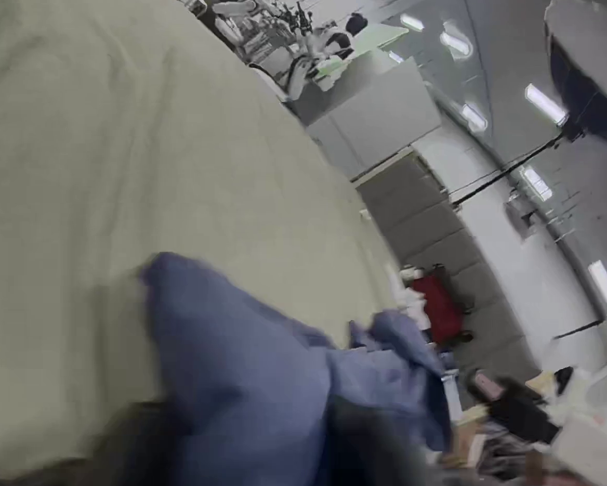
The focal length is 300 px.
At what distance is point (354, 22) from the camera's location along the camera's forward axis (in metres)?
2.489

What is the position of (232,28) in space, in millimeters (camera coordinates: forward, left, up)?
(2905, 745, 2596)

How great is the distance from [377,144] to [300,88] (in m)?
1.181

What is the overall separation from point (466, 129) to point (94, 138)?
8852 millimetres

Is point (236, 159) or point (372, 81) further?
point (372, 81)

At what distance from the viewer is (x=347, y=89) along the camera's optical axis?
3183 mm

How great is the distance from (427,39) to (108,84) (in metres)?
9.190

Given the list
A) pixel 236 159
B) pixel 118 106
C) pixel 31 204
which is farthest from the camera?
pixel 236 159

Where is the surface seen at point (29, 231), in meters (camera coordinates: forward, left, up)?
(0.080, 0.103, 0.007)

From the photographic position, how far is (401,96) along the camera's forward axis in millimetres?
3090

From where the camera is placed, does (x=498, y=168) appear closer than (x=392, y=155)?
No

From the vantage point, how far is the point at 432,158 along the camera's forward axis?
7243mm

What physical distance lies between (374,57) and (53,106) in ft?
13.269

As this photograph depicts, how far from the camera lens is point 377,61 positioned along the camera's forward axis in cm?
320.1

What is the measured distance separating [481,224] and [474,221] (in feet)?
0.651

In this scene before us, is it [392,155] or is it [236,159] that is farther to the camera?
[392,155]

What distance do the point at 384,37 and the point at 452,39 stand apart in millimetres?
4803

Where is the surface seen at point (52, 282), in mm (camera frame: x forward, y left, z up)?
(80, 90, -13)

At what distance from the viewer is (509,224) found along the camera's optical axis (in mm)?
6084

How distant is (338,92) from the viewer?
128.44 inches

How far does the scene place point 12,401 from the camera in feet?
0.155

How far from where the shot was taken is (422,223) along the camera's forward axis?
4.007 ft

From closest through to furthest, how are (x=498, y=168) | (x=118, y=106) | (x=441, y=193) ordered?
(x=118, y=106) → (x=441, y=193) → (x=498, y=168)
